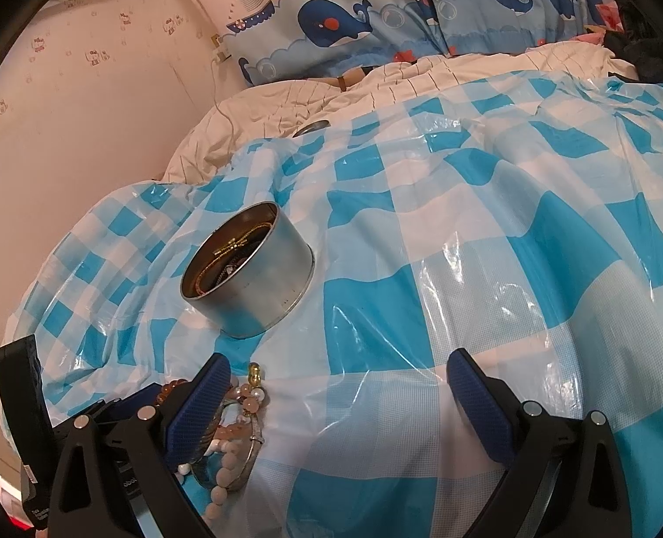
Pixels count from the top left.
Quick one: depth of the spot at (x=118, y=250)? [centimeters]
36.0 centimeters

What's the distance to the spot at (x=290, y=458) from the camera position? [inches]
3.7 inches

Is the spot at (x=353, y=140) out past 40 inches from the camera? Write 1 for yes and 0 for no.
0

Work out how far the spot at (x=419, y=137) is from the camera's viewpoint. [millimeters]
276 millimeters

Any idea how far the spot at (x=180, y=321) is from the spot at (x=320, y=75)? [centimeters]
100.1 centimeters

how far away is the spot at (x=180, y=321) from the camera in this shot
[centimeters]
21.8 centimeters

